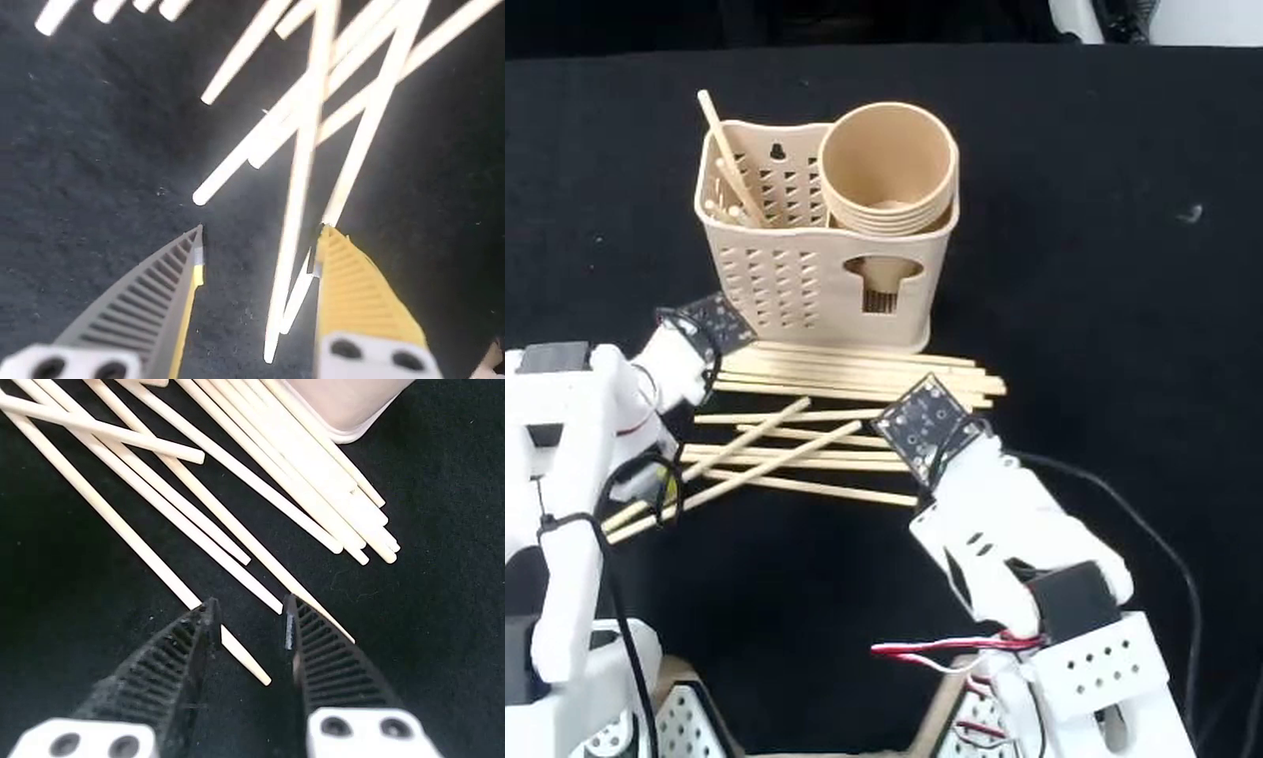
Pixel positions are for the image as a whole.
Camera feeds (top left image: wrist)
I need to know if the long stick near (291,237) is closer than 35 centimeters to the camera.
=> Yes.
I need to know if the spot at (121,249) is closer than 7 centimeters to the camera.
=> No.
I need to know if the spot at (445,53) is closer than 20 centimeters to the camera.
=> Yes.
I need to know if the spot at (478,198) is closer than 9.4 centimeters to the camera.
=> No.
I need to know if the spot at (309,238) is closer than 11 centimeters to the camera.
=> No.
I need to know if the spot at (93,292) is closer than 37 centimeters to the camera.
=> Yes.
